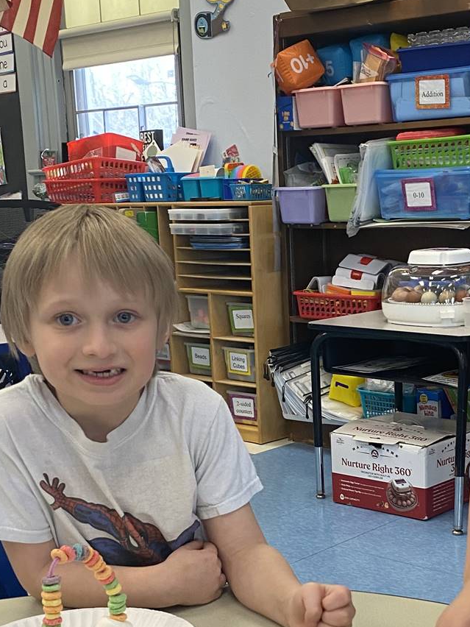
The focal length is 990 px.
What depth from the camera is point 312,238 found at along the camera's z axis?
4.26 m

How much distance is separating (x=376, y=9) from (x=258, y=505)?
1.83 m

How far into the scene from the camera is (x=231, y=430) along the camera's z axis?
124 cm

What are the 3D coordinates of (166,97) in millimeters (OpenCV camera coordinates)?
(-337, -1080, 5292)

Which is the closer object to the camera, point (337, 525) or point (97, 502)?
point (97, 502)

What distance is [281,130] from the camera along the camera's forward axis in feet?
13.5

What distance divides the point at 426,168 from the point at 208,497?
2632mm

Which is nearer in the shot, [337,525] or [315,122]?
[337,525]

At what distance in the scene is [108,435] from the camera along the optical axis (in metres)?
1.21

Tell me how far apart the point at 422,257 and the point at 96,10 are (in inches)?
115

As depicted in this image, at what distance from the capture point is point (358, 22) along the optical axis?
12.4 feet

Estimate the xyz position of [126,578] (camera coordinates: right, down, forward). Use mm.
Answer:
(-118, 286, 1059)

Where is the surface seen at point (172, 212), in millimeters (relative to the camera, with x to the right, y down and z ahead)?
(-259, -419, 4351)

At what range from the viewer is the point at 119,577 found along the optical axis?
1066 mm

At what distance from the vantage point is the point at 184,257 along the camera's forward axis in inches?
174

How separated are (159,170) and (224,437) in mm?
3419

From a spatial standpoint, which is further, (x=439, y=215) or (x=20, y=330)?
(x=439, y=215)

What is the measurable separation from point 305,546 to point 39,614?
198cm

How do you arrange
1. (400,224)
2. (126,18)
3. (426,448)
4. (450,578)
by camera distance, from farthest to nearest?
(126,18), (400,224), (426,448), (450,578)

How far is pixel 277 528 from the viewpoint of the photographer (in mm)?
3137

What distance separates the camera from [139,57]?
535 cm

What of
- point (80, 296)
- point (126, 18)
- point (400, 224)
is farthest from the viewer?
point (126, 18)

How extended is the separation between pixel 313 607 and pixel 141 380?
0.38 m
